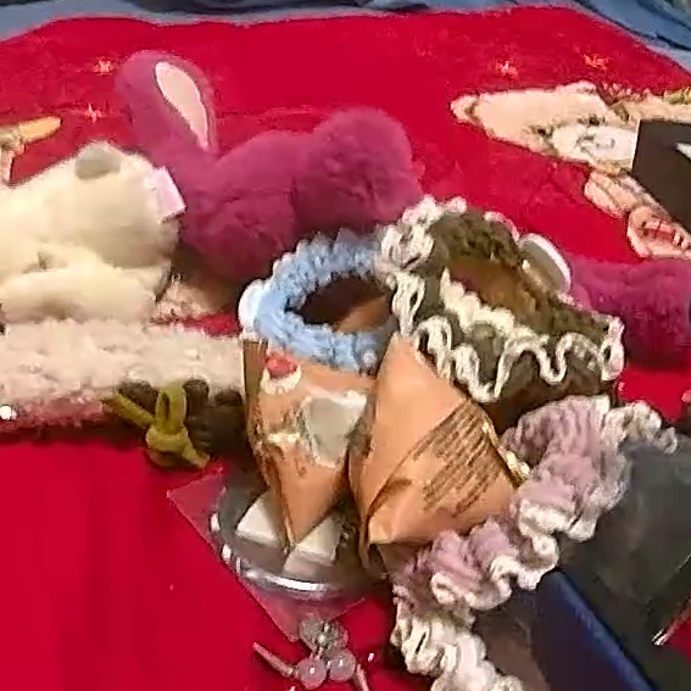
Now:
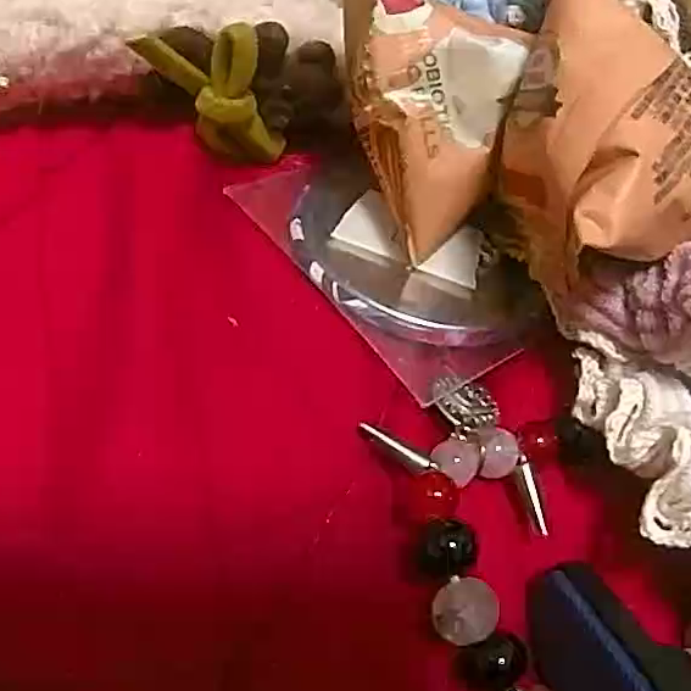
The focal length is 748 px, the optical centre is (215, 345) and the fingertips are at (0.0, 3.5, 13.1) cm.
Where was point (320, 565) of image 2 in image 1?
out of view
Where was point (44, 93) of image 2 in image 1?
[41, 422]
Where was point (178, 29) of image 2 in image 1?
[133, 384]
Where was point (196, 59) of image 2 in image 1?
[145, 405]
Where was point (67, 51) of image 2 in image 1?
[58, 398]
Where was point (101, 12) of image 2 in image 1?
[81, 371]
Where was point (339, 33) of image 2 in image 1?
[242, 387]
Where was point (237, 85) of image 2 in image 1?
[173, 425]
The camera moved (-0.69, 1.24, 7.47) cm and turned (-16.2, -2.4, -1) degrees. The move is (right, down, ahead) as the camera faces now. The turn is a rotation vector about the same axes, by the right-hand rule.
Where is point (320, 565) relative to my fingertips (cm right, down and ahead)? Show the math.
Same point in image 1: out of view, so can't triangulate
Estimated depth ~ 10.5 cm
Right of the camera = (x - centre x) * depth / focal length = (320 - 215) * 10.5 / 748 = 1.5 cm
Down from the camera = (y - centre y) * depth / focal length = (565 - 345) * 10.5 / 748 = 3.1 cm
Offset = (right, down, depth) - fingertips = (1.5, 3.1, 10.5) - (0.0, 3.5, 13.1) = (1.5, -0.4, -2.6) cm
Between the fingers? yes
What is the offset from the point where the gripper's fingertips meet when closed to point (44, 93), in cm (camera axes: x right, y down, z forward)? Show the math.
Same point in image 1: (41, 422)
Lens distortion: too large to triangulate
Estimated depth ~ 15.0 cm
Right of the camera ~ -3.6 cm
Down from the camera ~ -5.4 cm
Offset = (right, down, depth) - fingertips = (-3.6, -5.4, 15.0) - (0.0, 3.5, 13.1) = (-3.6, -8.9, 1.9) cm
Between the fingers? no
